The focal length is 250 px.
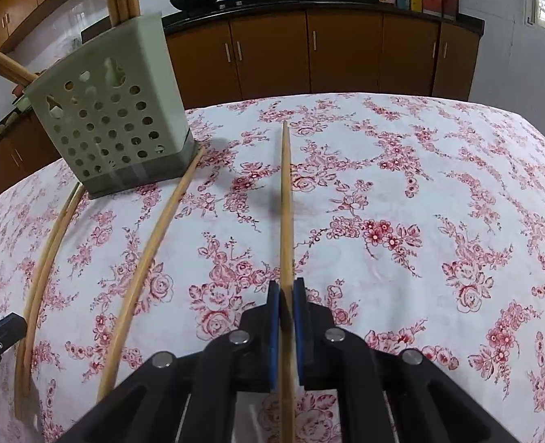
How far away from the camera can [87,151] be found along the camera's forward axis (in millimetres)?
176

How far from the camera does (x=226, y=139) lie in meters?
0.244

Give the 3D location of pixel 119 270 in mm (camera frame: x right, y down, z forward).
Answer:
(-110, 34, 152)

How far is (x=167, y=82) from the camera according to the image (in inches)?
6.63

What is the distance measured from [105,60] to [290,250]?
0.612 ft

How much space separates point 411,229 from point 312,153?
0.108 metres

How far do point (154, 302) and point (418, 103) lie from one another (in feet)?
1.251

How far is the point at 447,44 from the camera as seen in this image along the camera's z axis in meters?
0.925

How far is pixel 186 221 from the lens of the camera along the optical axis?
17.4 centimetres

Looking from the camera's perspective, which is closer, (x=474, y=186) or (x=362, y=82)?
(x=474, y=186)

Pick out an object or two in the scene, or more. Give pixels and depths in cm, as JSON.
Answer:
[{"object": "holder", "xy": [115, 124], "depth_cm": 16.3}]

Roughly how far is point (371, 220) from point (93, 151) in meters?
0.238

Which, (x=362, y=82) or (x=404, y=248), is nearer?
(x=404, y=248)

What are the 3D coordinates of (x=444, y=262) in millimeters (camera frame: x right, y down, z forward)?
(107, 25, 127)

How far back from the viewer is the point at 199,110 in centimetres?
30.4

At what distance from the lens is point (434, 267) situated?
4.96 inches

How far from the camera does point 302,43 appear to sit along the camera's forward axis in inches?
40.60

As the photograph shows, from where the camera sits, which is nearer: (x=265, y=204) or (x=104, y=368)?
(x=104, y=368)
